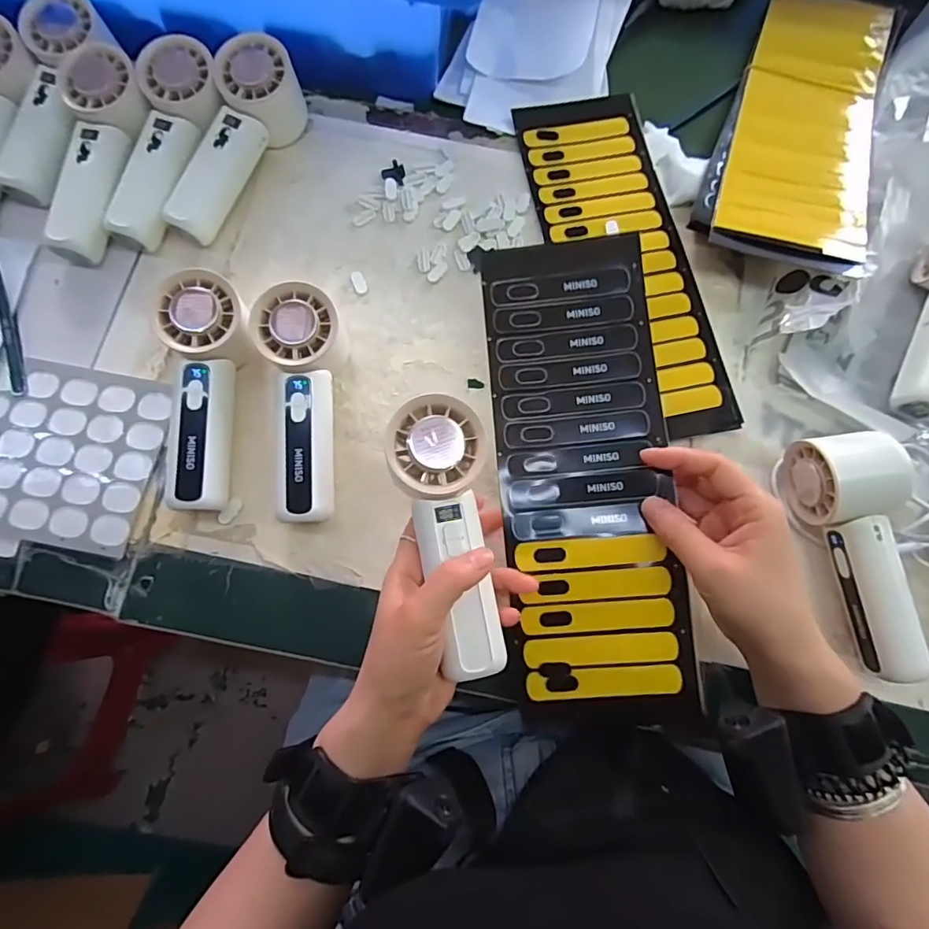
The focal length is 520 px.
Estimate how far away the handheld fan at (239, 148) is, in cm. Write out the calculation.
Edge pixels: (272, 36), (202, 246)
Physical span ≈ 16.9 cm
Span in pixels = sqrt((272 - 202)^2 + (246 - 36)^2) = 221 px
Depth = focal length * physical span / span in pixels = 520 * 16.9 / 221 = 39.8 cm
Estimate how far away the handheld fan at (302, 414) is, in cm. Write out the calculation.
Edge pixels: (289, 281), (324, 521)
Physical span ≈ 16.6 cm
Span in pixels = sqrt((324 - 289)^2 + (521 - 281)^2) = 243 px
Depth = focal length * physical span / span in pixels = 520 * 16.6 / 243 = 35.5 cm
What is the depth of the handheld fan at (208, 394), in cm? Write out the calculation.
Edge pixels: (199, 269), (211, 511)
Physical span ≈ 16.0 cm
Span in pixels = sqrt((211 - 199)^2 + (511 - 269)^2) = 242 px
Depth = focal length * physical span / span in pixels = 520 * 16.0 / 242 = 34.4 cm
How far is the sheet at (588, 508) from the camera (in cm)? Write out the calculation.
Edge pixels: (547, 243), (610, 717)
Physical span ≈ 30.4 cm
Span in pixels = sqrt((610 - 547)^2 + (717 - 243)^2) = 478 px
Depth = focal length * physical span / span in pixels = 520 * 30.4 / 478 = 33.1 cm
